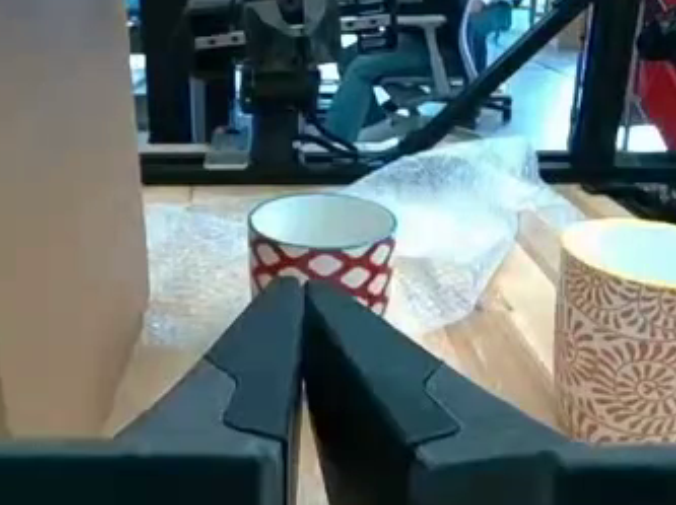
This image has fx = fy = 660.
Should a stitched panorama frame go on the left or right edge to reveal more space on the side of the gripper opposite the yellow-rimmed pale mug? left
Someone sees this photo reflected in a mirror. Which half, right or left, should they look at to find the yellow-rimmed pale mug? left
